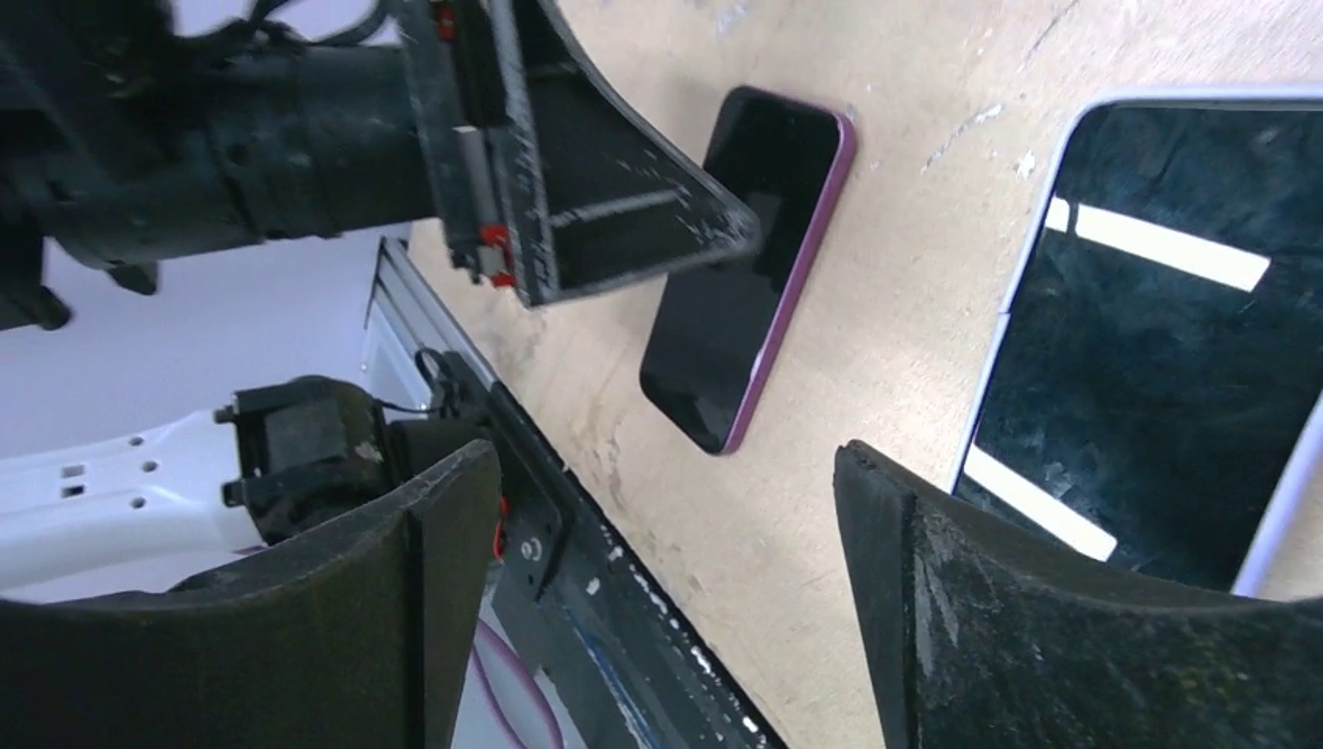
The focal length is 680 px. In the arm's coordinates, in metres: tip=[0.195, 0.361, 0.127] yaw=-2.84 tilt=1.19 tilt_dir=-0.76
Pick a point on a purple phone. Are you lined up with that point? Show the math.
Purple phone: pixel (779, 159)
Where the gripper would land, going straight down: (939, 443)
Gap right in the picture ≈ -0.058 m
Gap up in the picture ≈ 0.109 m
Picture right, in the arm's axes = (cos(yaw), sin(yaw)) = (cos(-2.84), sin(-2.84)) = (-0.955, -0.297)
Picture up, in the arm's axes = (-sin(yaw), cos(yaw)) = (0.297, -0.955)
Move = gap right · picture right + gap up · picture up = -0.058 · (-0.955, -0.297) + 0.109 · (0.297, -0.955) = (0.088, -0.087) m
Goal = tip + move = (0.195, 0.361) + (0.088, -0.087) = (0.283, 0.274) m
Length of the move = √(0.088² + (-0.087)²) = 0.124 m
Lined up (within 0.02 m)? 0.124 ≥ 0.02, so no
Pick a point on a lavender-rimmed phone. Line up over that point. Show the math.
Lavender-rimmed phone: pixel (1145, 437)
Where the gripper would land, going straight down: (939, 443)
Gap right in the picture ≈ 0.063 m
Gap up in the picture ≈ 0.003 m
Picture right, in the arm's axes = (cos(yaw), sin(yaw)) = (cos(-2.84), sin(-2.84)) = (-0.955, -0.297)
Picture up, in the arm's axes = (-sin(yaw), cos(yaw)) = (0.297, -0.955)
Move = gap right · picture right + gap up · picture up = 0.063 · (-0.955, -0.297) + 0.003 · (0.297, -0.955) = (-0.059, -0.022) m
Goal = tip + move = (0.195, 0.361) + (-0.059, -0.022) = (0.136, 0.339) m
Length of the move = √((-0.059)² + (-0.022)²) = 0.063 m
Lined up already (within 0.02 m)? 0.063 ≥ 0.02, so no
